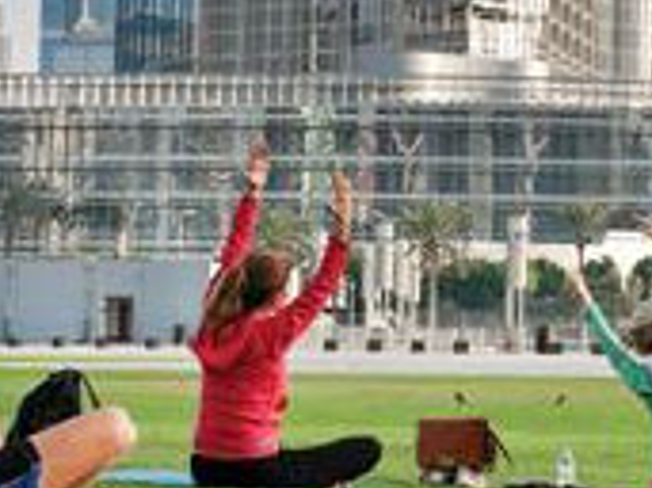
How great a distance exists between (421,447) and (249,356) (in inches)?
157

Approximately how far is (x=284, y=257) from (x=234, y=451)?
2565mm

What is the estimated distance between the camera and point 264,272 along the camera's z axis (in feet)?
52.5

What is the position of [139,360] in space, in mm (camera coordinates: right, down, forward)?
(-5939, 3718, 81183)

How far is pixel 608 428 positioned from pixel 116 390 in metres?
17.0

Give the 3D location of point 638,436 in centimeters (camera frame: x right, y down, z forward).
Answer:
(402, 249, 3201)

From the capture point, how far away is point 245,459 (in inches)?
683

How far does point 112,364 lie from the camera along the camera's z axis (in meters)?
74.8

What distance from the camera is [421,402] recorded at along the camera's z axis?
146ft

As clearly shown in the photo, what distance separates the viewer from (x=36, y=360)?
77644mm

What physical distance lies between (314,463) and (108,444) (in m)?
4.26

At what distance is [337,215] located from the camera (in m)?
16.6

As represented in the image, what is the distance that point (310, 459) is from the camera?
17510 millimetres

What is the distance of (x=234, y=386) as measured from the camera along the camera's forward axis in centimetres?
1711

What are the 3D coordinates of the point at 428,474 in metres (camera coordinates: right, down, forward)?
(0.83, 1.86, 20.24)

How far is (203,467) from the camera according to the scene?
1743cm

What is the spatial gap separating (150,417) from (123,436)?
73.5 ft
